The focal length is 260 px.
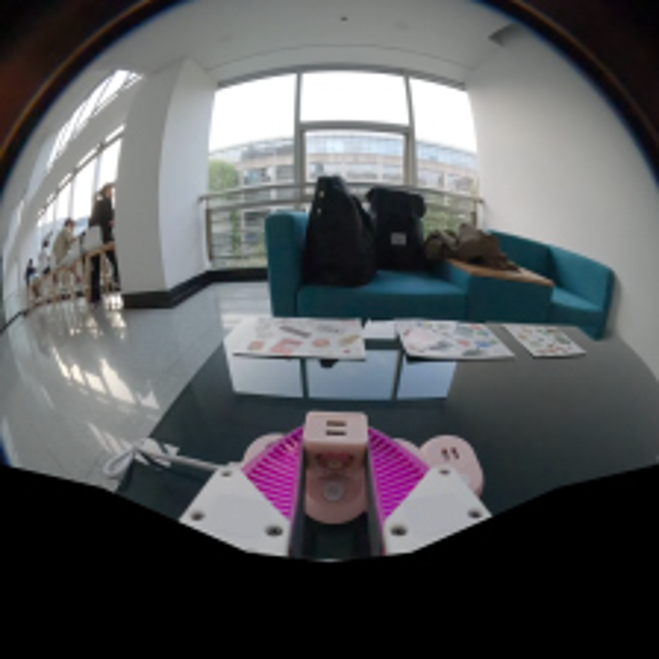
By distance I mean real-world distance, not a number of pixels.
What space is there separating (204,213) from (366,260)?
2.616 metres

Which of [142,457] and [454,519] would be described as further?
[142,457]

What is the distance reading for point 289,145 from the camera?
2317 mm

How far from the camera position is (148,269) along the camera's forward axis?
2.021 meters

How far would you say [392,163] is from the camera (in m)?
2.338

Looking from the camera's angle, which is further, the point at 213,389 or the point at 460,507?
the point at 213,389

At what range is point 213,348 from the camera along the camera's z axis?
145.9 cm

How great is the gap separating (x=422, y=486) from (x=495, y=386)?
11.84 inches

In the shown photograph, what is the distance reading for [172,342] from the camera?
1.528m

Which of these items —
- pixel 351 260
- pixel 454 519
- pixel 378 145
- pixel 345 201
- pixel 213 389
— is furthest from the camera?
pixel 378 145

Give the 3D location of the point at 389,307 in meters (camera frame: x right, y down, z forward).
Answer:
(0.194, -0.069, 0.824)

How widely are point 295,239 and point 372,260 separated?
282 millimetres

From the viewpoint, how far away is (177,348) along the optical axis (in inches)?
57.36

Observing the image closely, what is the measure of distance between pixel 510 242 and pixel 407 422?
1549mm

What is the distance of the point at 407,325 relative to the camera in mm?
490

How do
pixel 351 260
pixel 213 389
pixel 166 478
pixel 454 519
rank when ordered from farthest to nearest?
pixel 351 260 → pixel 213 389 → pixel 166 478 → pixel 454 519

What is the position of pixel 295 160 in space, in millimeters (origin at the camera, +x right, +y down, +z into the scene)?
(-380, -1857, 2382)

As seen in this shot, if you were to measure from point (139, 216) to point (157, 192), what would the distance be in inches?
12.72

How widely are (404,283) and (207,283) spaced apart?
261.4cm

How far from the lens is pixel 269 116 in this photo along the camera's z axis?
2.141m

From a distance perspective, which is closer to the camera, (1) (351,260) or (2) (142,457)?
(2) (142,457)

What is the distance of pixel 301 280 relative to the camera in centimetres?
87.8

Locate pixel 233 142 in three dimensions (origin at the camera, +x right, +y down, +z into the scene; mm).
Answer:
(-1148, -2218, 2296)
